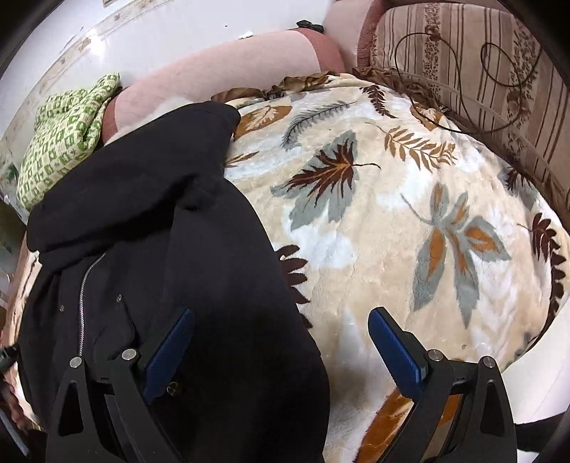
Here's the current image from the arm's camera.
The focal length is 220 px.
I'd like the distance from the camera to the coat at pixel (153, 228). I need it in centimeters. 20.9 cm.
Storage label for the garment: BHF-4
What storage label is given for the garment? The garment's storage label is BHF-4.
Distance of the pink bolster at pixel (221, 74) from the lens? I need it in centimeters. 44.4 cm.
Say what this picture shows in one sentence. A robot gripper is held over a black garment laid on a leaf-patterned cloth, with several cushions behind it.
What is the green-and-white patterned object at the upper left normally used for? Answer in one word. Cushioning
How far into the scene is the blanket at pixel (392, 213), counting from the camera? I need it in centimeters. 20.1 cm.
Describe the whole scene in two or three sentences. A black garment with a zipper is spread out on a bed or couch covered with a cream, leaf-patterned cloth. Pink cushions, a green-and-white patterned pillow and a striped, patterned cushion sit around the back, and a dark cable lies over the cushion on the right. Dark gripper fingers with blue pads reach in from the bottom of the view.
